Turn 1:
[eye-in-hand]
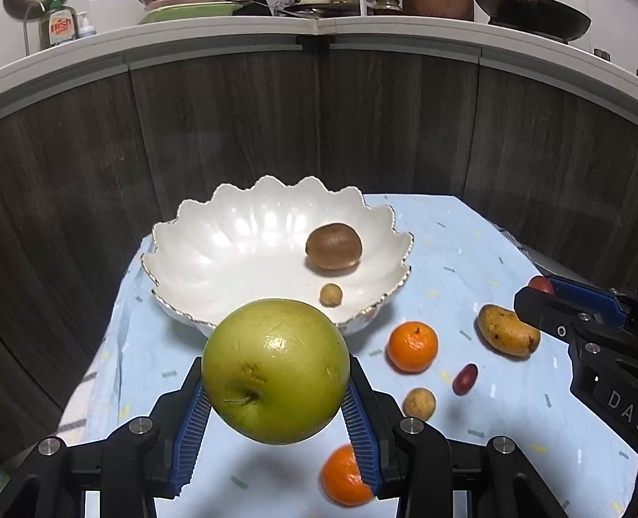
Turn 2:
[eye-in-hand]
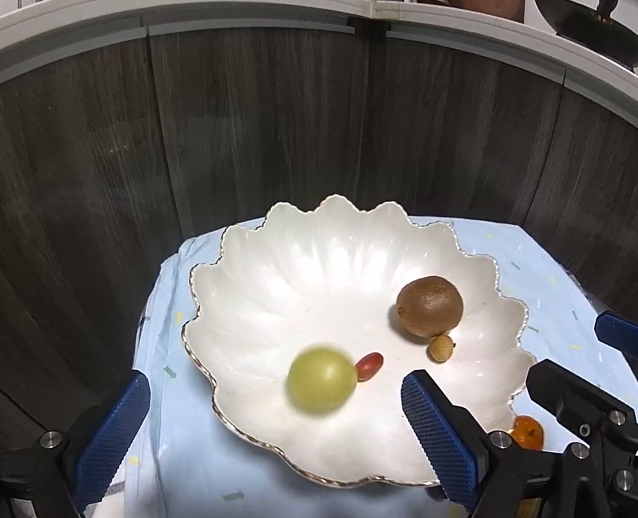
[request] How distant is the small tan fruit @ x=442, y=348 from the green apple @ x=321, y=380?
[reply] 121 mm
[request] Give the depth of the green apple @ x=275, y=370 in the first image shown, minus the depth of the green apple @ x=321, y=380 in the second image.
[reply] -122 mm
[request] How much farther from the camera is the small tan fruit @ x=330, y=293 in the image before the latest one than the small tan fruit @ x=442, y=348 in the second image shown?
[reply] 62 mm
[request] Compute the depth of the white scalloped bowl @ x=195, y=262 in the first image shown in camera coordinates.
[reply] 365 mm
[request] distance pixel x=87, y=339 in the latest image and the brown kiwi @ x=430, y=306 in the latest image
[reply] 478 mm
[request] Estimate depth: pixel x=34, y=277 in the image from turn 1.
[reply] 385 mm
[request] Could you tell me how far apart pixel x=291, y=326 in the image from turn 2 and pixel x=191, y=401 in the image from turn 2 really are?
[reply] 112 mm
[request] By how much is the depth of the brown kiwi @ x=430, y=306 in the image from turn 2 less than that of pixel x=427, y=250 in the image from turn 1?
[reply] 168 mm
